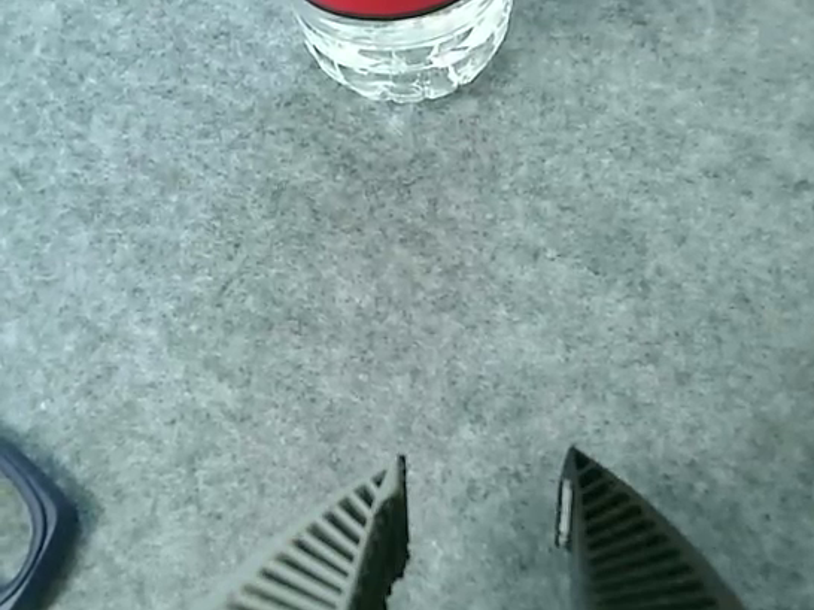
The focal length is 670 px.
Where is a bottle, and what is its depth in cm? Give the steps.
Pixel: (392, 49)
Edge pixels: (309, 50), (497, 50)
Apparent size = 497 − 309 = 188 px
True size ≈ 5.0 cm
Depth = focal length × true size / apparent size = 670 × 5.0 / 188 = 17.8 cm
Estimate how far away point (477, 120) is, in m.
0.182
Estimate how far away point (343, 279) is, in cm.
17.1
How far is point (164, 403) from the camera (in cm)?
16.5
